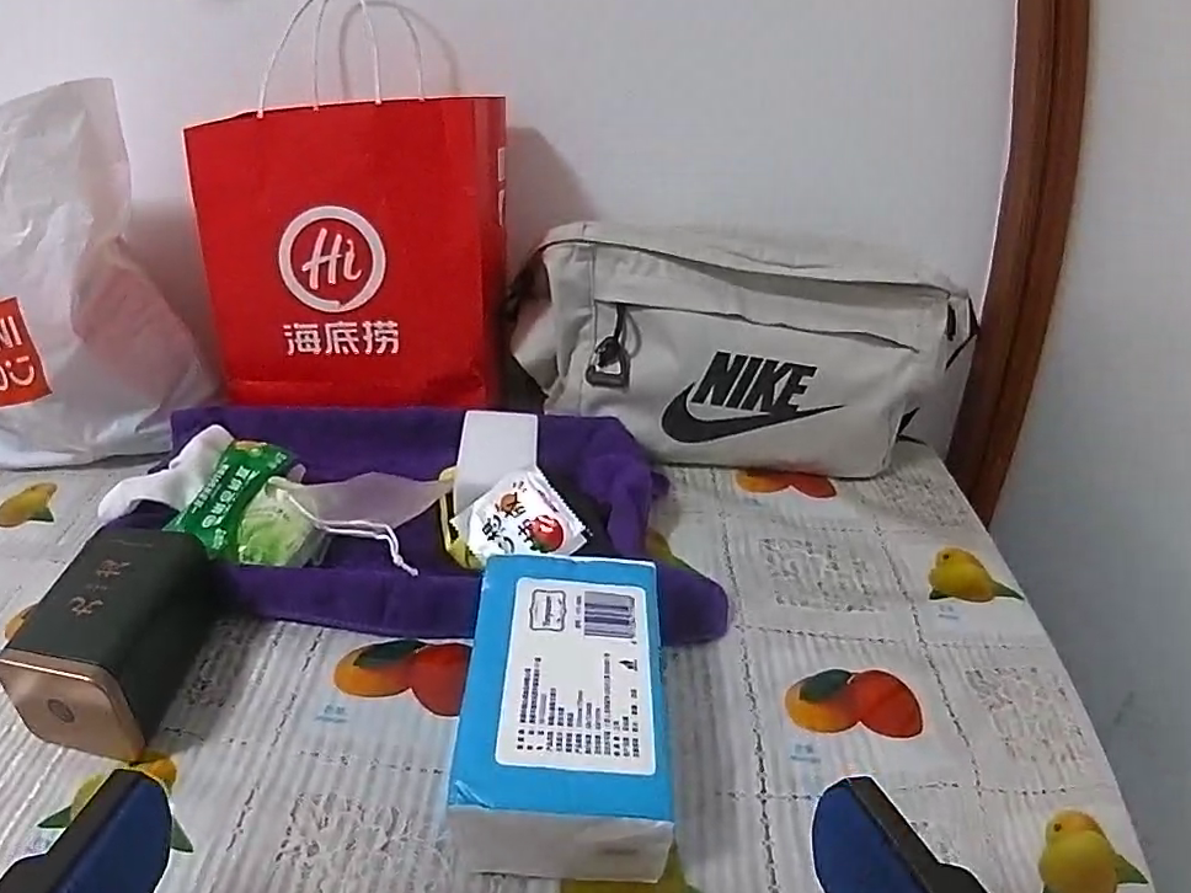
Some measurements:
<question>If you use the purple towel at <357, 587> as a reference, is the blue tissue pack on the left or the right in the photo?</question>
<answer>right</answer>
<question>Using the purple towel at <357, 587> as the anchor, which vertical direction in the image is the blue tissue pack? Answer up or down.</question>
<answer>down</answer>
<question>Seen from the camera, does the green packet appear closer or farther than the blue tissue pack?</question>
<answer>farther</answer>
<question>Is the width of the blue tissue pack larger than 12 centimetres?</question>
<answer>no</answer>
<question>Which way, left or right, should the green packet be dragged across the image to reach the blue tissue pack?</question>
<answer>right</answer>
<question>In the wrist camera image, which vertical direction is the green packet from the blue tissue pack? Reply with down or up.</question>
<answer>up</answer>
